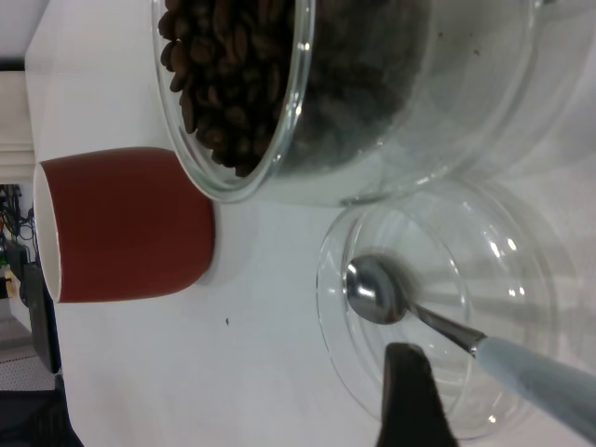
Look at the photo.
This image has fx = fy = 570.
If every pixel's y were replaced by height minus y, which side would the red cup land on, right or left?
Left.
Which way should the camera pan to bring the red cup to the centre of the view, right or left?
Left.
